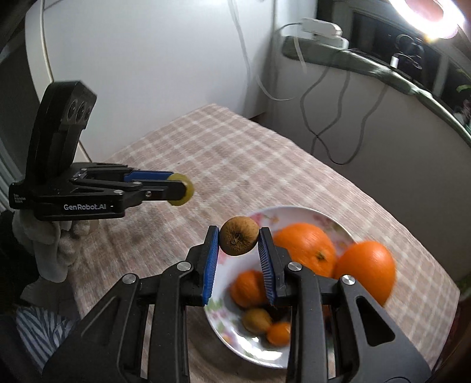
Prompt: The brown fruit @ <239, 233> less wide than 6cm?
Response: yes

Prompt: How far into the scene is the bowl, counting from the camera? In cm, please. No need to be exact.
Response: I'd say 14cm.

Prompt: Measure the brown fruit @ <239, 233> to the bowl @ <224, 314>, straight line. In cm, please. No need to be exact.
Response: Approximately 10cm.

